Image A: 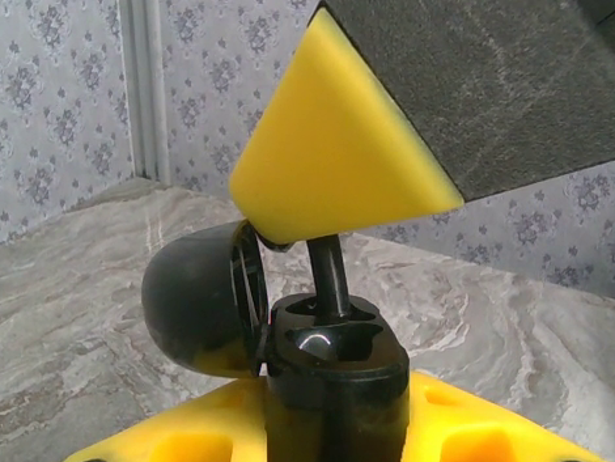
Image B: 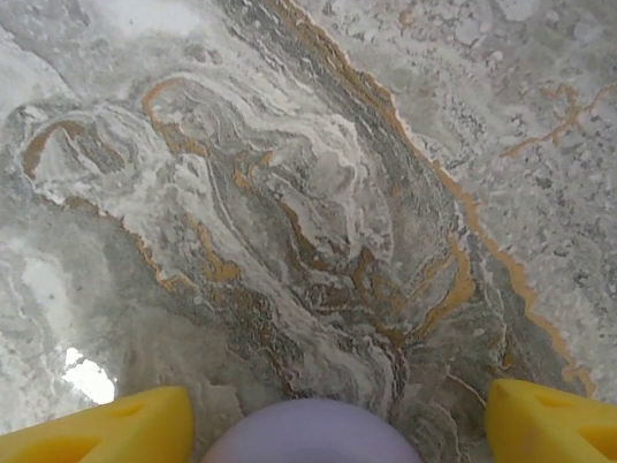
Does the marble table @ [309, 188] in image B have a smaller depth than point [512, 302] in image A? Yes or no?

Yes.

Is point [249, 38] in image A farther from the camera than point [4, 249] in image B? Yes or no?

Yes.

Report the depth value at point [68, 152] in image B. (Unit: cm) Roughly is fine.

9 cm.

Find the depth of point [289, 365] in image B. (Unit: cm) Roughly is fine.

10 cm.

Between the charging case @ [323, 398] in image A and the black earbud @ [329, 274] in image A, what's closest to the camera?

The charging case.

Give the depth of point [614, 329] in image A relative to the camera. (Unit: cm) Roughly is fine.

54 cm.

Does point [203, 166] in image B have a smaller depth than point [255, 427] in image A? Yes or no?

No.

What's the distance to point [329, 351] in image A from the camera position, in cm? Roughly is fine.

8 cm.

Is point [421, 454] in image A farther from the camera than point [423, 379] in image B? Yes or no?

No.

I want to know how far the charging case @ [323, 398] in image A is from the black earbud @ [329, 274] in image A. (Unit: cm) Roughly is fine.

3 cm.

